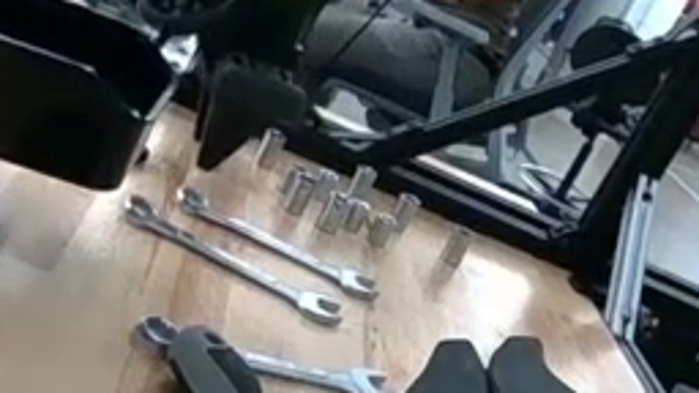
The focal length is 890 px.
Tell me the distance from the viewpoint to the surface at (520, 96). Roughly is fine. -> 0.75 m.
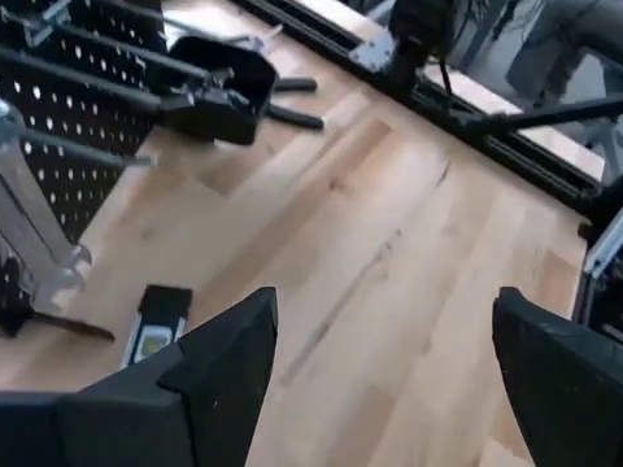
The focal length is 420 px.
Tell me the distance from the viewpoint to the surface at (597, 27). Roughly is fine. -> 1.59 m.
